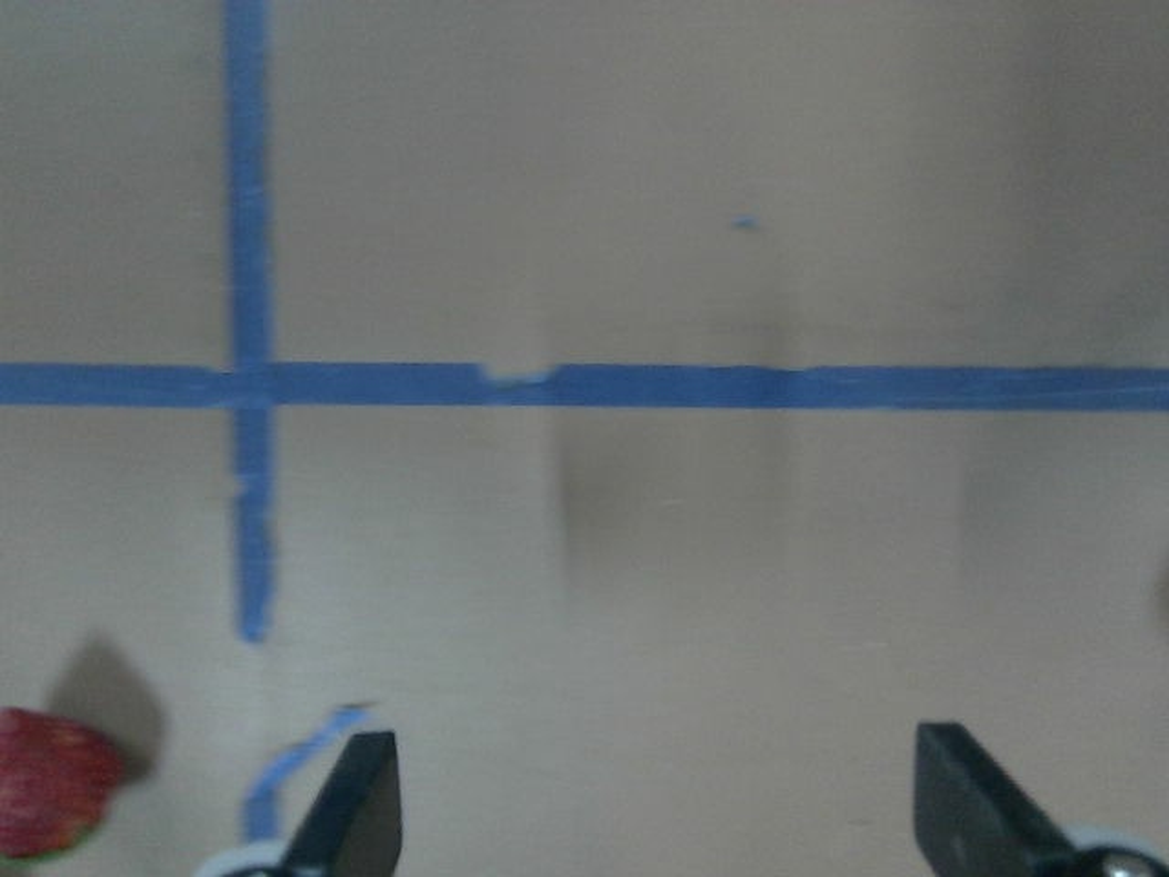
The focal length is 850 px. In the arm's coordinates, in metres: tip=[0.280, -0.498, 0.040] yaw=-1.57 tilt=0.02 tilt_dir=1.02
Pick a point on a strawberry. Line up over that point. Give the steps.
Strawberry: at (59, 766)
Going straight down, the gripper lands at: (643, 664)
Gap right in the image: about -0.131 m
Gap up in the image: about -0.014 m
Image right, in the arm's axes = (cos(yaw), sin(yaw)) = (cos(-1.57), sin(-1.57)) = (0.001, -1.000)
Image up, in the arm's axes = (-sin(yaw), cos(yaw)) = (1.000, 0.001)
Move = gap right * image right + gap up * image up = -0.131 * (0.001, -1.000) + (-0.014) * (1.000, 0.001) = (-0.014, 0.131) m
New position = tip + move = (0.280, -0.498) + (-0.014, 0.131) = (0.266, -0.367) m
Length of the move = sqrt((-0.014)^2 + 0.131^2) = 0.132 m
Lined up to begin with (within 0.02 m)? 0.132 >= 0.02, so no
